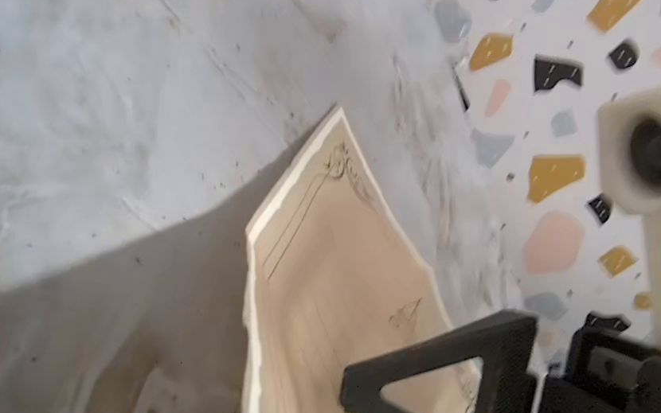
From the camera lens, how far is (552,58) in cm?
52.7

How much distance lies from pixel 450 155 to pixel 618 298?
9.95 inches

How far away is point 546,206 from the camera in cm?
54.4

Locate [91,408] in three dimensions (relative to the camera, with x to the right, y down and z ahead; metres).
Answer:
(-0.053, 0.042, 0.110)

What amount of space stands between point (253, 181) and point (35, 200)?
83 mm

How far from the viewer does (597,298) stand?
0.54m

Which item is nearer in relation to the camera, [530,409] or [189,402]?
[189,402]

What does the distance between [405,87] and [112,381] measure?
0.29 m

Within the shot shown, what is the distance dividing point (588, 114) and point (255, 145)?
0.42 m

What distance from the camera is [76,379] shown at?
109 millimetres

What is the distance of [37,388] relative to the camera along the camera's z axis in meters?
0.10

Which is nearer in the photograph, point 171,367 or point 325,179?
point 171,367

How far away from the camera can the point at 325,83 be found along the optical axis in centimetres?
26.3

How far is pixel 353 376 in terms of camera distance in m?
0.19

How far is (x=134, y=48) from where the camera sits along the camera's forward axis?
0.16 meters

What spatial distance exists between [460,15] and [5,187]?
1.643 ft

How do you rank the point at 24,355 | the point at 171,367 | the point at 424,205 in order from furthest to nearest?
the point at 424,205 → the point at 171,367 → the point at 24,355

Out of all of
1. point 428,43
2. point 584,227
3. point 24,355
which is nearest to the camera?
point 24,355

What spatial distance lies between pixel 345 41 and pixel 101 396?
0.23 m

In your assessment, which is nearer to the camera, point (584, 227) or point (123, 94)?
point (123, 94)

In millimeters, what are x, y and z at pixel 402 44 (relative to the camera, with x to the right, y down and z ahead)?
(46, -95, 384)

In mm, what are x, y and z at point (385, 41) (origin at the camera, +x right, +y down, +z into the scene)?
(31, -89, 353)

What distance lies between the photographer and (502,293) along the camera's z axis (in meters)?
0.44
